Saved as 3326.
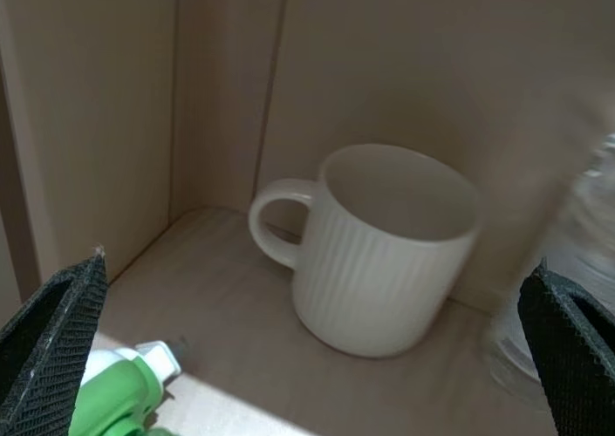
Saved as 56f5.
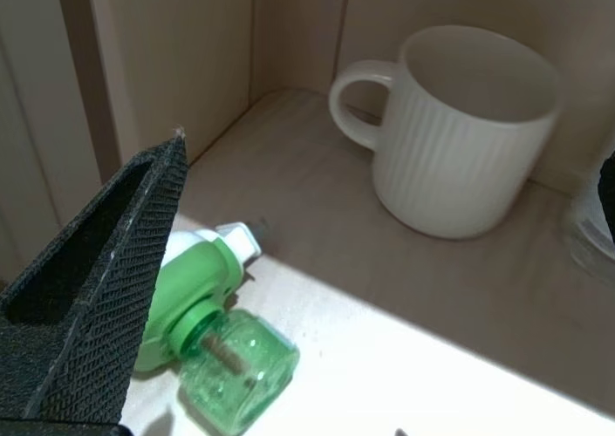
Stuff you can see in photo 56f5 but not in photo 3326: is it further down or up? down
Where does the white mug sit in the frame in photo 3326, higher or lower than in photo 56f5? lower
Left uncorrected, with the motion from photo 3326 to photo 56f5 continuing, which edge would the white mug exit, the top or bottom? top
